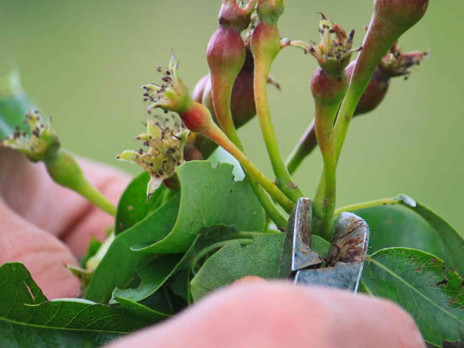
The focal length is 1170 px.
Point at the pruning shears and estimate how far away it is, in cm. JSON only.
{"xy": [338, 252], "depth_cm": 23.8}
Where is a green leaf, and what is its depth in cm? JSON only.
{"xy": [44, 325], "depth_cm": 25.3}
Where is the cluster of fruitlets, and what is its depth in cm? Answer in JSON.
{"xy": [329, 83], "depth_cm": 23.7}
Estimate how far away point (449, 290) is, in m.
0.237
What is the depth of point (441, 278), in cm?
23.8
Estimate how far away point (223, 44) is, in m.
0.245
